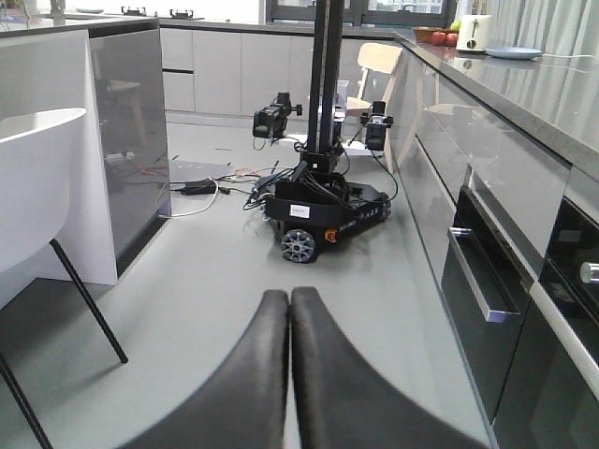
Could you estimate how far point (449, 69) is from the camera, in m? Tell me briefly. Point (449, 69) is at a depth of 1.611 meters.
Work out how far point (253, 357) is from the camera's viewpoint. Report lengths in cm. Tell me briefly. Point (253, 357) is at a depth of 8.3 centimeters.
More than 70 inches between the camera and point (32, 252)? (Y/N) N
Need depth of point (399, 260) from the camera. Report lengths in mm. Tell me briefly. In this image, the depth of point (399, 260) is roughly 2017 millimeters.
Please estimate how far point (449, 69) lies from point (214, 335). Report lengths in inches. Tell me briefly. Measured point to point, point (449, 69) and point (214, 335) are 47.5 inches apart.
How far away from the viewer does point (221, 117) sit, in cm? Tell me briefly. In camera coordinates, point (221, 117) has a depth of 408.0 centimeters.
